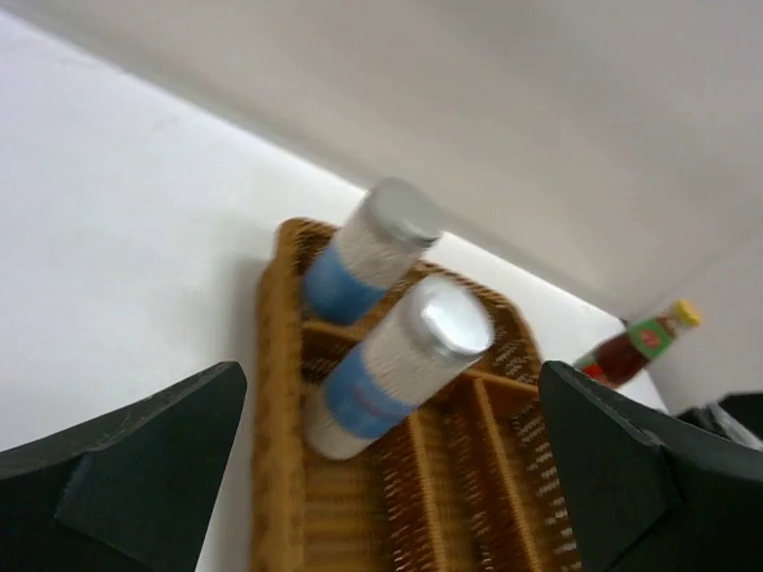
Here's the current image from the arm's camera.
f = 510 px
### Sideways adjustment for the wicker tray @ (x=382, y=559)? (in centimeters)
1.1 centimeters left.

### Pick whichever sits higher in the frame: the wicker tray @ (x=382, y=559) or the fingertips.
The fingertips.

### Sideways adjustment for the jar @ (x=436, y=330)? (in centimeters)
2.2 centimeters right.

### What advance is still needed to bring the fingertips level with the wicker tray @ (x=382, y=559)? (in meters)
0.008 meters forward.

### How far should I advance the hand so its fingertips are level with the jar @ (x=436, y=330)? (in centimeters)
9.1 centimeters forward.

